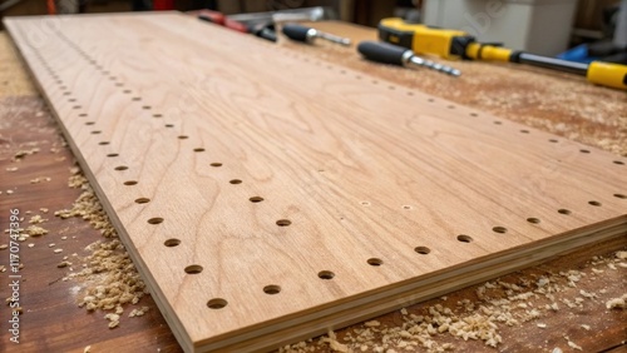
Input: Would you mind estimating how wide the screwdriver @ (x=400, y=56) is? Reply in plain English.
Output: roughly 0.03 m
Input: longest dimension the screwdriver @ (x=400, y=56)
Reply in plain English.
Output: It measures roughly 0.18 m.
